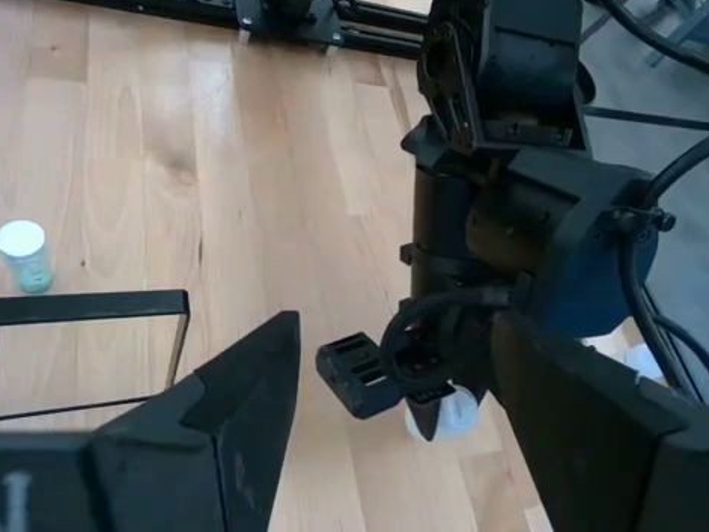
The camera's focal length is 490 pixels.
Question: Are the parallel jaws to the right of the white-capped bottle at [23, 253]?
Answer: Yes.

Question: From what you can see on screen, is the white-capped bottle at [23, 253] up or down from the pale bottle at [455, 416]?
Answer: Up.

Question: Which way across the photo must the pale bottle at [455, 416] be dragged so that it reaches the white-capped bottle at [23, 253]? Answer right or left.
Answer: Left.

